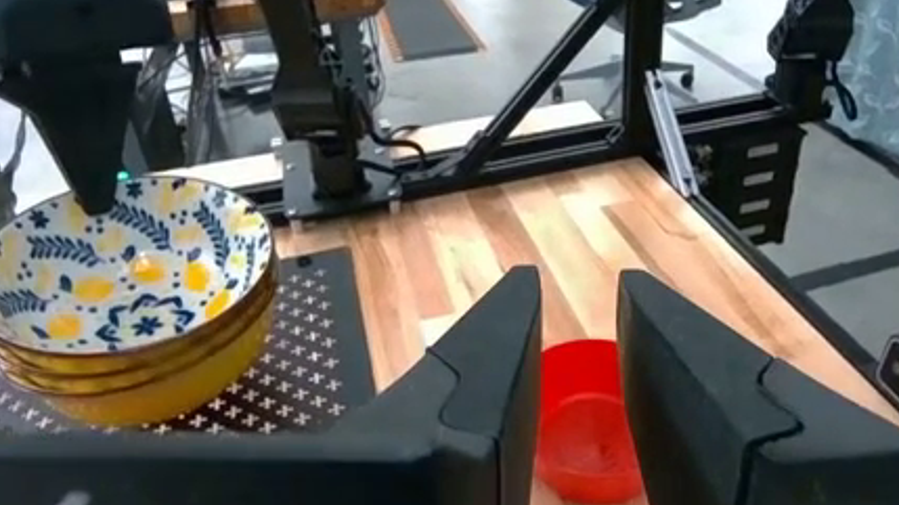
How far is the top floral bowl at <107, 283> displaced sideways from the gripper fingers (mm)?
Left 224 millimetres.
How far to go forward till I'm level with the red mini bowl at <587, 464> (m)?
0.280 metres.
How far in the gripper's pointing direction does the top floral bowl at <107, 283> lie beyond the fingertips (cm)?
20.7 centimetres.
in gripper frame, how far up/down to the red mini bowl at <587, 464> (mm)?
Down 286 millimetres.
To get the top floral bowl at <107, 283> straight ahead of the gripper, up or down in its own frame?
Down.
